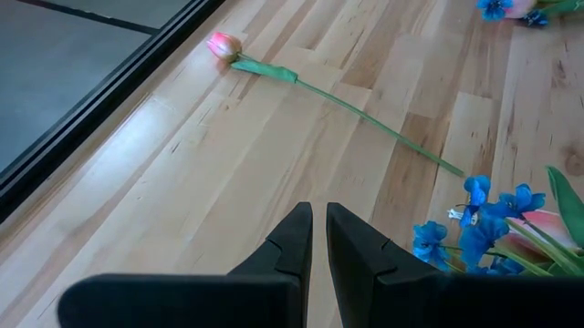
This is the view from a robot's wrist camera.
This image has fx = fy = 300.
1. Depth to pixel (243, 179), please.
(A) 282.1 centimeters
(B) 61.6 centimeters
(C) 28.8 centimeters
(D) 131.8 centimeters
C
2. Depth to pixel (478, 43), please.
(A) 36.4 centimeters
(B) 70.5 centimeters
A
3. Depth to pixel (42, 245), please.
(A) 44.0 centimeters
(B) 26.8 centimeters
B
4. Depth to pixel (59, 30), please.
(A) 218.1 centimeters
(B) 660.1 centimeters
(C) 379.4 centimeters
A
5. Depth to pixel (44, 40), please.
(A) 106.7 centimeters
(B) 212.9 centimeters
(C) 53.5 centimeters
B
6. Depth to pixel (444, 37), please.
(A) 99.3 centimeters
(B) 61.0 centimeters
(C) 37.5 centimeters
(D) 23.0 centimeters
C
